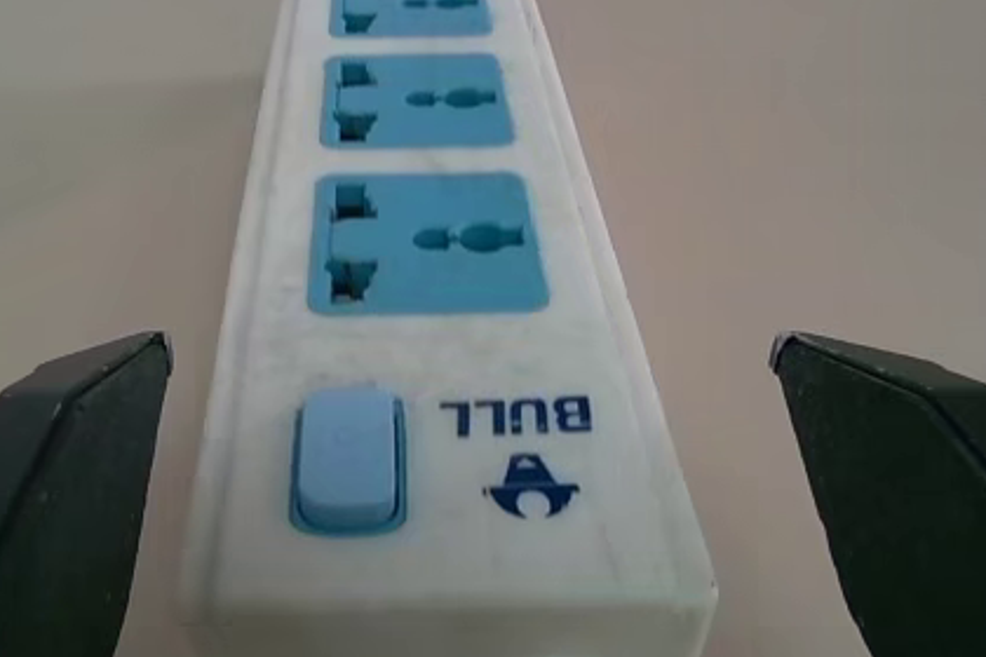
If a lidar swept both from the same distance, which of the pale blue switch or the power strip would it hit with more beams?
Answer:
The power strip
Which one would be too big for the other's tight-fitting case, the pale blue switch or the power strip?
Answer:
The power strip
